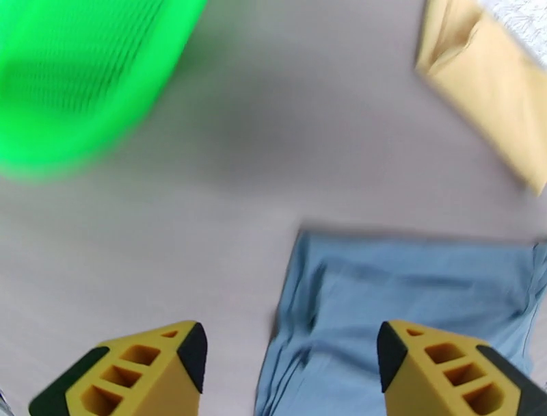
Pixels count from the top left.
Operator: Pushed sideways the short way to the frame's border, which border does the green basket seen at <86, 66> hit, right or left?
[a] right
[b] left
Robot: [b]
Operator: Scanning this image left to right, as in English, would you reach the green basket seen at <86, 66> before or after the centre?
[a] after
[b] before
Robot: [b]
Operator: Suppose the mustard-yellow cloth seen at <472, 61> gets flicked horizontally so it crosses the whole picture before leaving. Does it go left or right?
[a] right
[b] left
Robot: [b]
